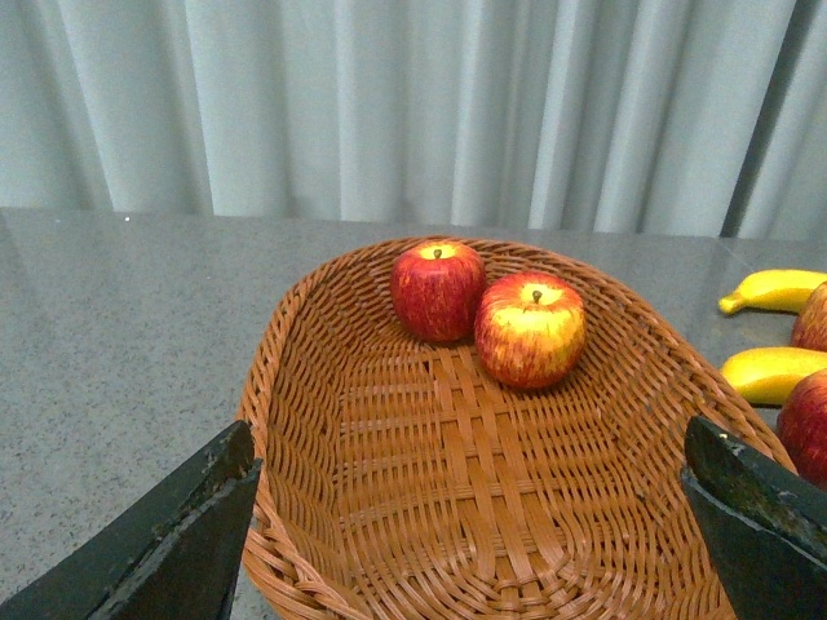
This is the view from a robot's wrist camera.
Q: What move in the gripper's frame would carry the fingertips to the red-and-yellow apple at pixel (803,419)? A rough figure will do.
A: 0.20 m right; 0.11 m down; 0.13 m forward.
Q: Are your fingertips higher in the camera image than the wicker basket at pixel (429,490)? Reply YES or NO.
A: YES.
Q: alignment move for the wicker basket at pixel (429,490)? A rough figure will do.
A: 0.00 m left; 0.14 m down.
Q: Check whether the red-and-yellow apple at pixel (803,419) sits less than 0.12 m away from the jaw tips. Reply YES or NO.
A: NO.
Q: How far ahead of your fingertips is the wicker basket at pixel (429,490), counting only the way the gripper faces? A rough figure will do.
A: About 0.11 m.
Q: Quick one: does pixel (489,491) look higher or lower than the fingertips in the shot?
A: Lower.
